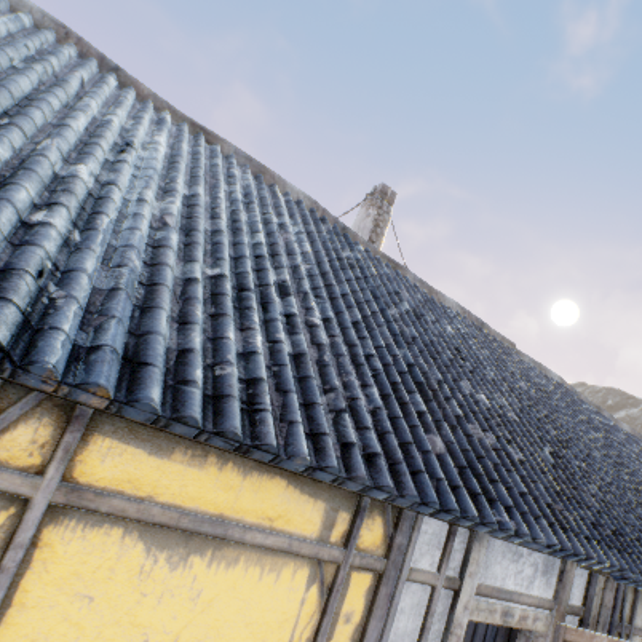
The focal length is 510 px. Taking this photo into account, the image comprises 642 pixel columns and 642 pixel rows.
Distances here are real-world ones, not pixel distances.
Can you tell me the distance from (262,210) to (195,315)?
2.75m

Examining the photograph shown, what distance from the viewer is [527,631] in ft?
14.4

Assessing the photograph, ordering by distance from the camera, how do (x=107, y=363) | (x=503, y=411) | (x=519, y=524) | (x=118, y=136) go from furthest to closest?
(x=503, y=411)
(x=118, y=136)
(x=519, y=524)
(x=107, y=363)

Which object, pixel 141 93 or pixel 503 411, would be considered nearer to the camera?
pixel 503 411

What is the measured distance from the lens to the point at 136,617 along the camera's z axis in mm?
2643

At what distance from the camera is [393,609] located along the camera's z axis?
3395 mm

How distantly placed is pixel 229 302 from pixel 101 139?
1.72 metres

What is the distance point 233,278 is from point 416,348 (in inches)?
78.9

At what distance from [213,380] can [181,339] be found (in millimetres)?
277

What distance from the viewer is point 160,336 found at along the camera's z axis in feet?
8.21

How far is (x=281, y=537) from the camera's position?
3.03 m

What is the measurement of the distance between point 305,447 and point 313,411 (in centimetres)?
38

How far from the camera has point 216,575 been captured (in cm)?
285

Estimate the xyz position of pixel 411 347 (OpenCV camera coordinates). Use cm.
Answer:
(89, 27, 488)

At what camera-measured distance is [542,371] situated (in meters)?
8.85

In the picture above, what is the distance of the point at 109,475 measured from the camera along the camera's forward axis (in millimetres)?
2640

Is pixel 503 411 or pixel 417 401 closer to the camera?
pixel 417 401

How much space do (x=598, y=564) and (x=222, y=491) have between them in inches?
121

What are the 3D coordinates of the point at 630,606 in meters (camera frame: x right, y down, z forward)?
(3.42, 3.17, 5.04)

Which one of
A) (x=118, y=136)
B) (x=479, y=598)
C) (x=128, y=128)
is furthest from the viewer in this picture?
(x=128, y=128)

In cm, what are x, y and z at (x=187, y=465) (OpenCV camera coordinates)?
(-70, 79, 283)

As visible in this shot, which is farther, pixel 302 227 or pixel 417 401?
pixel 302 227

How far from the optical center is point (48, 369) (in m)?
1.96
